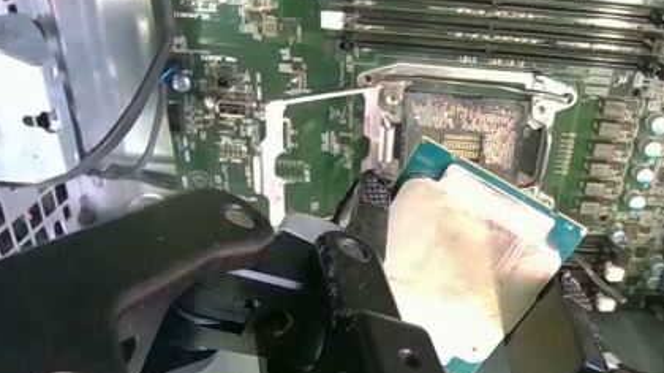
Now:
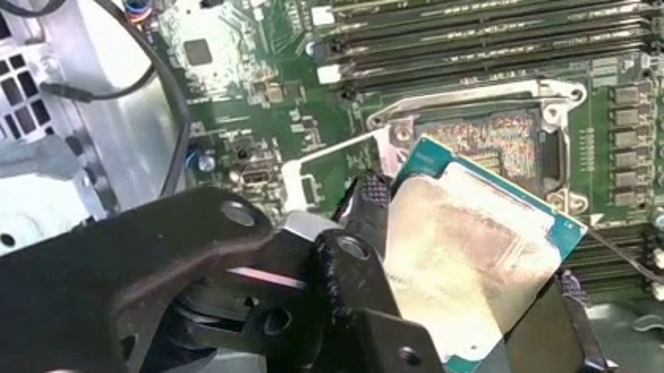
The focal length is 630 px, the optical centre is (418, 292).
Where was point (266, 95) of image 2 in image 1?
[260, 26]
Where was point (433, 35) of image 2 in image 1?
[443, 6]
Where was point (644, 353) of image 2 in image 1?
hidden
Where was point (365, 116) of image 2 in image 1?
[358, 71]
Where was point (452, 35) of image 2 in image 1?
[462, 10]
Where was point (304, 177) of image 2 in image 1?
[283, 121]
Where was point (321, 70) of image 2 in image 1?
[324, 14]
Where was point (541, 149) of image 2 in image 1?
[522, 143]
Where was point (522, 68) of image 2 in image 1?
[522, 60]
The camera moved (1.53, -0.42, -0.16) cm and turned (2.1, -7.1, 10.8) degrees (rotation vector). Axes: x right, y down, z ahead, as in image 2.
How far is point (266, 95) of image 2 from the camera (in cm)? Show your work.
In image 1: (260, 26)
Lens distortion: small
With the camera's turn undone = (260, 26) rotated by (-2.1, 7.1, -10.8) degrees = (299, 85)
Shift in x = 299 − 266 = 33 px
Pixels from centre = 299 − 418 = -119 px
Depth = (focal length × move right − pixels from centre × move ahead) ÷ shift = (630 × 1.53 − (-119) × (-0.16)) ÷ 33 = (963.9 − 19.04) ÷ 33 = 944.86 ÷ 33 = 28.6 cm
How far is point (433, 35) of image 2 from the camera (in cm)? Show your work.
In image 1: (443, 6)
Lens distortion: small
With the camera's turn undone = (443, 6) rotated by (-2.1, 7.1, -10.8) degrees = (469, 24)
Shift in x = 469 − 433 = 36 px
Pixels from centre = 469 − 418 = 51 px
Depth = (focal length × move right − pixels from centre × move ahead) ÷ shift = (630 × 1.53 − 51 × (-0.16)) ÷ 36 = (963.9 − (-8.16)) ÷ 36 = 972.06 ÷ 36 = 27.0 cm
